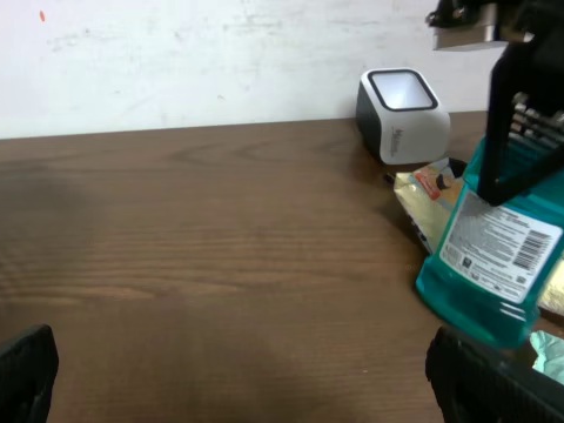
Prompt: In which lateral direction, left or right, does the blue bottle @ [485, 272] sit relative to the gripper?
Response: right

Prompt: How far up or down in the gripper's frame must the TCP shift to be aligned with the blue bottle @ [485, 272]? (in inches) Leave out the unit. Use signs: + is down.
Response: 2.9

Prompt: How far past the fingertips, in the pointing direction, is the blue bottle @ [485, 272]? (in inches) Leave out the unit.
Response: 5.4

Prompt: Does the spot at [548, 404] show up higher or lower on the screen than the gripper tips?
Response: lower

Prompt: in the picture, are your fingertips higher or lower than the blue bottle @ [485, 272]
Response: lower

